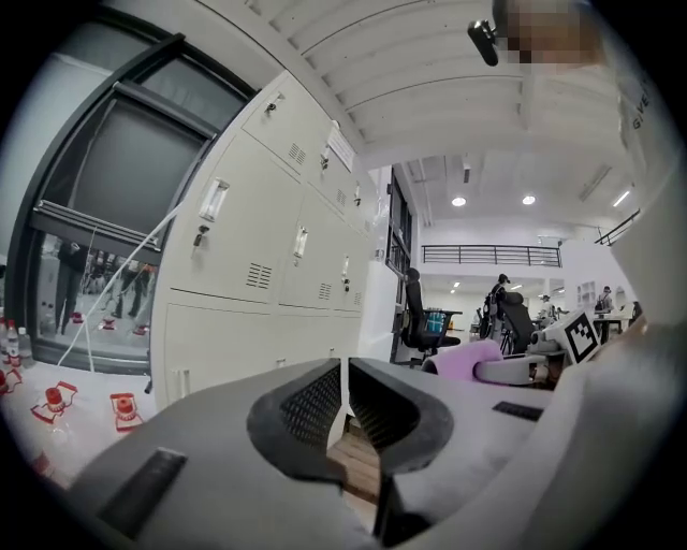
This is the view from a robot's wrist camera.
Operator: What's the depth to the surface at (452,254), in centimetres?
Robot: 576.0 cm
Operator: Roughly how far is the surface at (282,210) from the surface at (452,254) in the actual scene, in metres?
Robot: 6.980 m
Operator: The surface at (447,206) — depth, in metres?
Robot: 5.346 m
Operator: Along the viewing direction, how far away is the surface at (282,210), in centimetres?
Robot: 47.6 cm
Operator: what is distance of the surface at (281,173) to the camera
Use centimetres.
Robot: 45.8 cm
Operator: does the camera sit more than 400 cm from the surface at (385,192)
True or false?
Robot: false
